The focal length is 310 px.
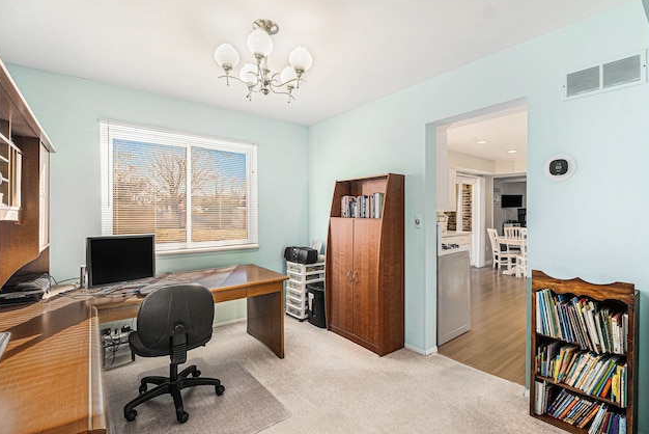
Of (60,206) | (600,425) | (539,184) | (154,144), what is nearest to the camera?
(600,425)

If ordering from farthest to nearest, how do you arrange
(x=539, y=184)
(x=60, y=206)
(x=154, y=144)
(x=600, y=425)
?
(x=154, y=144), (x=60, y=206), (x=539, y=184), (x=600, y=425)

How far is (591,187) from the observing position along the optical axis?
2.00 m

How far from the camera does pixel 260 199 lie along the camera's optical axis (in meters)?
3.99

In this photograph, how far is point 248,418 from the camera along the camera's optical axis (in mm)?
2060

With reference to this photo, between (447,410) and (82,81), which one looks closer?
(447,410)

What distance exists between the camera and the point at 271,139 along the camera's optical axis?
4.08 metres

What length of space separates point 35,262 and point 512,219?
34.1 feet

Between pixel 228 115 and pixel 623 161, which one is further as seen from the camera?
pixel 228 115

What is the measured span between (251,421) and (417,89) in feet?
10.2

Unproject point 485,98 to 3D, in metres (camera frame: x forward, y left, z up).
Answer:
(2.49, -1.32, 0.97)

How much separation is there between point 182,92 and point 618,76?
357cm

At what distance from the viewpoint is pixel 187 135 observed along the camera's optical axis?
3440mm

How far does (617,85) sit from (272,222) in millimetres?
3463

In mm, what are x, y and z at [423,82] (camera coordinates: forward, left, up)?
(2935, -953, 1292)

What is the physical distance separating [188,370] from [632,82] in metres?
3.60

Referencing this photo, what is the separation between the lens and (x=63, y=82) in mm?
2744

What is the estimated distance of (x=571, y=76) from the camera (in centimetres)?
207

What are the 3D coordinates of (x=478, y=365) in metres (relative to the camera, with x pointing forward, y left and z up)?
(2.76, -1.39, -1.34)

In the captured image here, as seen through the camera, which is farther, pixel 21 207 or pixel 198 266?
pixel 198 266

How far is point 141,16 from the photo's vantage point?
6.36ft

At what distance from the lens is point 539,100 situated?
7.25 feet

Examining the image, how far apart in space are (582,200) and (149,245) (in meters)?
3.39
